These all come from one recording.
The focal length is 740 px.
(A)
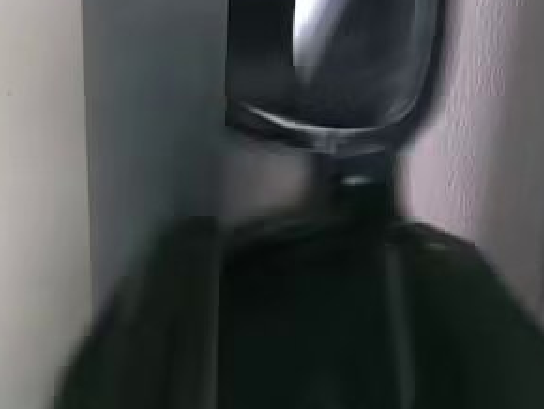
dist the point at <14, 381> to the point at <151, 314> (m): 0.07
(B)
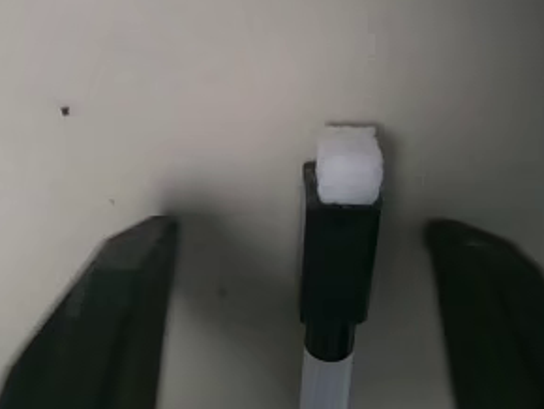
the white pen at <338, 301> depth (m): 0.13
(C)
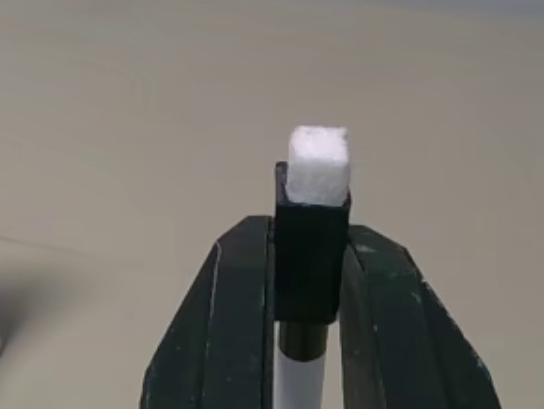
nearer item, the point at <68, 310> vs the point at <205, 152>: point at <68, 310>
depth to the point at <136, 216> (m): 0.55
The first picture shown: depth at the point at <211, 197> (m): 0.12
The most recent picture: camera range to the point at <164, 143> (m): 0.65
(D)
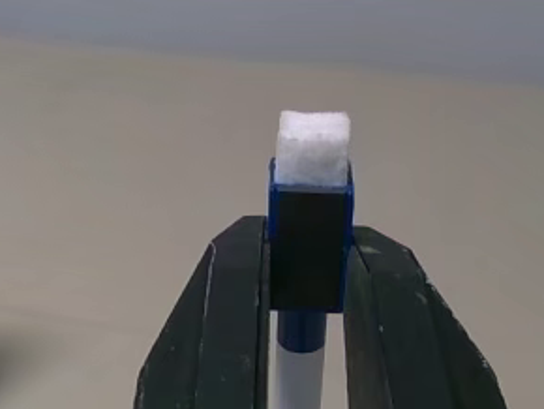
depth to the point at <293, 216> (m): 0.12
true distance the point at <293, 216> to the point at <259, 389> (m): 0.04
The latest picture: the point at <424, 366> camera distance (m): 0.09
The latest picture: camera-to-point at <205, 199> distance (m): 0.70
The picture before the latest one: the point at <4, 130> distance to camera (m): 0.66
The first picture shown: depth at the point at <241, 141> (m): 0.15
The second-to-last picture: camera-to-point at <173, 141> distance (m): 0.65
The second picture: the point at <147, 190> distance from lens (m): 0.12
